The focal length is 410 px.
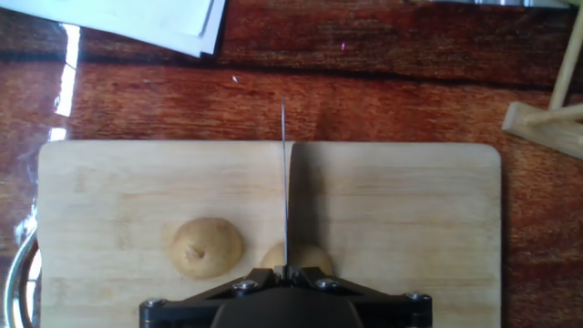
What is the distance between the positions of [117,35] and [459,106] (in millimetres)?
269

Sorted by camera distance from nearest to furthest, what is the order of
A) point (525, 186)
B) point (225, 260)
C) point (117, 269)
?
point (225, 260) → point (117, 269) → point (525, 186)

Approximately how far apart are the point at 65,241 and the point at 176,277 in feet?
0.274

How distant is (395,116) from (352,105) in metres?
0.034

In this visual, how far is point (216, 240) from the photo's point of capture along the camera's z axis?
27.1cm

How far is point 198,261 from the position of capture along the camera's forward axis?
264mm

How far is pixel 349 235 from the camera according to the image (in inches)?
11.68

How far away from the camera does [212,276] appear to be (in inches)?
10.77

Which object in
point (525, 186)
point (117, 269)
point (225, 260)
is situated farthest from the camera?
point (525, 186)

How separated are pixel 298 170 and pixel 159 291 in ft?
0.428

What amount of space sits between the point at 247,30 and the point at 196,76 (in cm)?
5.3

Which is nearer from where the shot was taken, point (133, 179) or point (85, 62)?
point (133, 179)

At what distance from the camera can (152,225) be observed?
29.6 cm

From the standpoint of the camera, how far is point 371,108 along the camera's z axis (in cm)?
31.8

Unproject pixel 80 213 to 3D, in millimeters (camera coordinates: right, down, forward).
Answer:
(-153, 38, 296)

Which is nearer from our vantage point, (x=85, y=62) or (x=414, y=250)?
(x=414, y=250)

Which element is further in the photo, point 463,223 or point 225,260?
point 463,223

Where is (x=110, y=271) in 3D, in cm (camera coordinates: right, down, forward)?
(-13.1, 8.0, 29.5)

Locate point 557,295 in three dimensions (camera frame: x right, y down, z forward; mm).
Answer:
(201, 103, 315)

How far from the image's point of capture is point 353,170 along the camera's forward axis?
11.76 inches

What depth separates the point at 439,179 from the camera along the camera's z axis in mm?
299

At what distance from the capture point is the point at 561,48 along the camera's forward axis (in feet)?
1.053

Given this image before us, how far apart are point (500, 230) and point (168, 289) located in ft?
0.794
